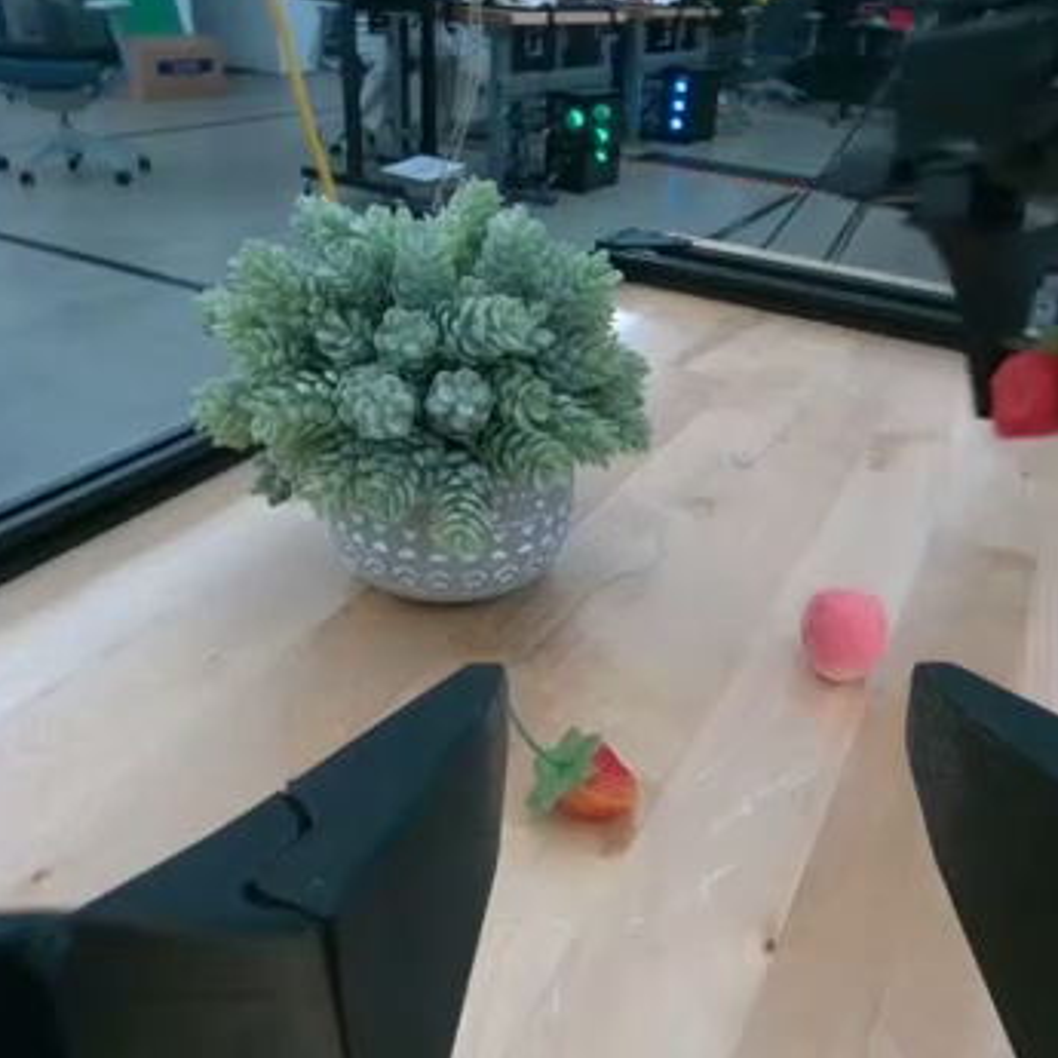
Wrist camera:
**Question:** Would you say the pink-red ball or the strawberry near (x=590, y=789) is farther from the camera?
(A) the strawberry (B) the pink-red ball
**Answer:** B

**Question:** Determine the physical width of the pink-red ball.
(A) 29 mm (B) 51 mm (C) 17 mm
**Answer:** A

